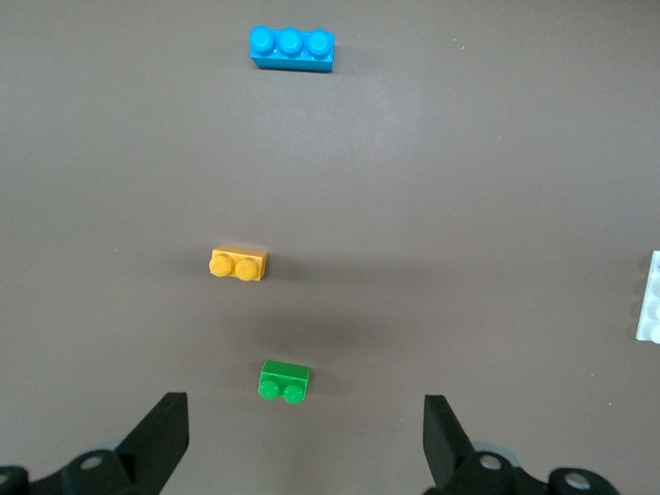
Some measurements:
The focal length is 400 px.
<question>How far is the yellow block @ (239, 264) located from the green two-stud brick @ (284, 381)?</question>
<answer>16.7 centimeters</answer>
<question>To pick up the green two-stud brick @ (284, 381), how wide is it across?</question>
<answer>6.4 centimeters</answer>
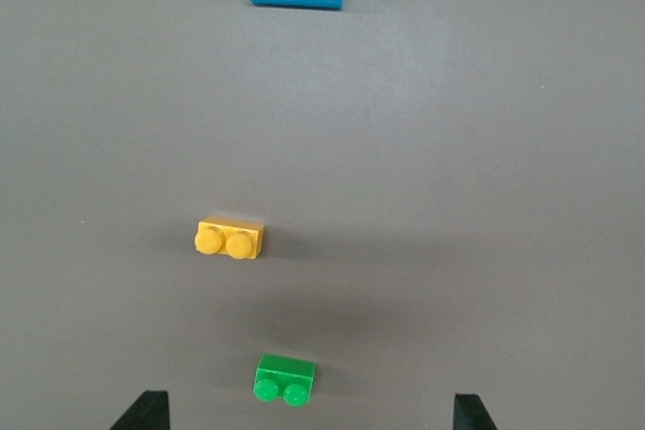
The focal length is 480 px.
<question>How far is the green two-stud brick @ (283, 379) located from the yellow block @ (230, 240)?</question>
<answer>16.6 centimeters</answer>
